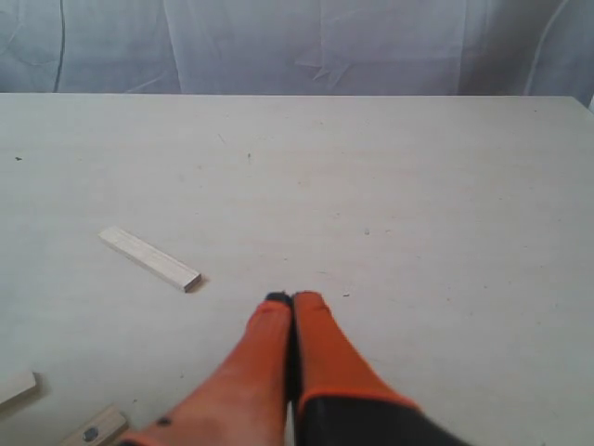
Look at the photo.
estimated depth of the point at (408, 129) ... 58.8 cm
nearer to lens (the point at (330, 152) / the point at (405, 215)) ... the point at (405, 215)
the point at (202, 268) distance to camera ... 38.3 cm
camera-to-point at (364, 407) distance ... 6.9 cm
